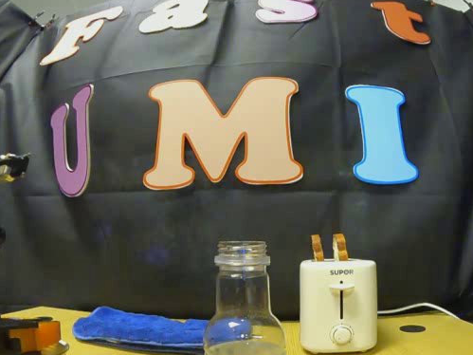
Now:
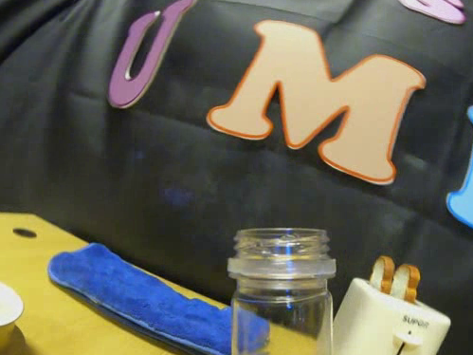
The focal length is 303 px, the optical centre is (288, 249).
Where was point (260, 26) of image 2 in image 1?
[152, 91]
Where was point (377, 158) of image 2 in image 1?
[284, 163]
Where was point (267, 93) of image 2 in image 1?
[180, 146]
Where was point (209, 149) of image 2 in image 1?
[155, 206]
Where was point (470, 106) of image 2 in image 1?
[345, 88]
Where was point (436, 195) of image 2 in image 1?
[343, 171]
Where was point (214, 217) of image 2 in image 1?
[180, 256]
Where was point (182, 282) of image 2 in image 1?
[175, 314]
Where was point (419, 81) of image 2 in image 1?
[294, 86]
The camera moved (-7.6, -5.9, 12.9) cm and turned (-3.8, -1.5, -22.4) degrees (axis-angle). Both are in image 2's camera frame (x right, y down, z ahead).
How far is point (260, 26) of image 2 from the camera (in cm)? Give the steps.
In image 1: (152, 91)
Lens distortion: too large to triangulate
Estimated depth ≈ 53.9 cm
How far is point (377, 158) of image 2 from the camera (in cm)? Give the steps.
In image 1: (284, 163)
Lens distortion: too large to triangulate
Estimated depth ≈ 57.4 cm
